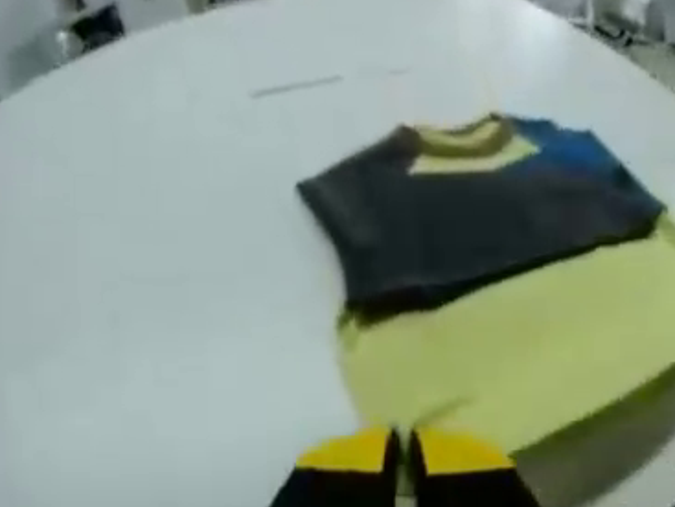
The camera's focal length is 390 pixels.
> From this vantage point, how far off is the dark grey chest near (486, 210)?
That's 30.7 cm.
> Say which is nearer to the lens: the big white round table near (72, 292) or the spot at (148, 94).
The big white round table near (72, 292) is nearer.
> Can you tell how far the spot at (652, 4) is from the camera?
Somewhere near 202.8 cm.
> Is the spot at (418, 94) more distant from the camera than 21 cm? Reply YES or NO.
YES
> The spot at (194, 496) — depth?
19.2 cm, roughly.
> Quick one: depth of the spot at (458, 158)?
35.5 cm, roughly.
